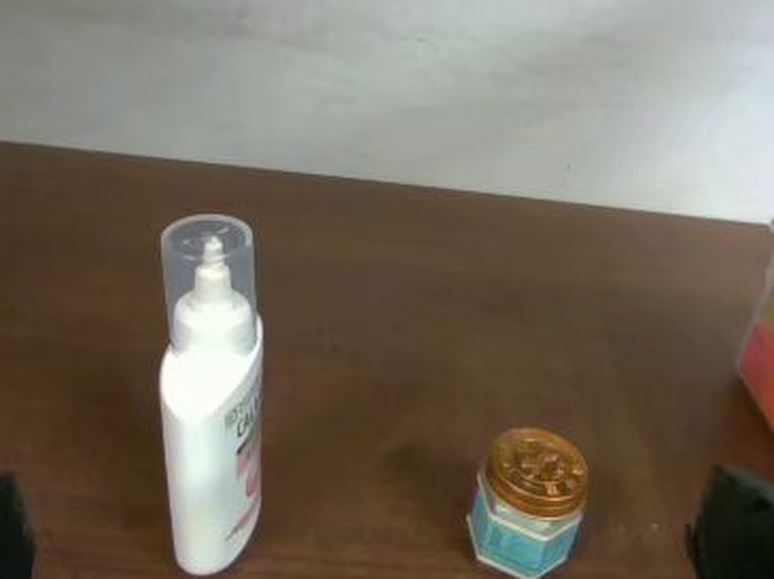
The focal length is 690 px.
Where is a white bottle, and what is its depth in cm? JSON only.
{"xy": [213, 357], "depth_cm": 22.6}
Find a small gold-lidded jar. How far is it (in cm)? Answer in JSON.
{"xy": [524, 518], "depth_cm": 26.4}
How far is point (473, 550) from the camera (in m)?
0.293
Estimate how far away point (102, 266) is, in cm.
46.3
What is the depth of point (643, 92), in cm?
58.1
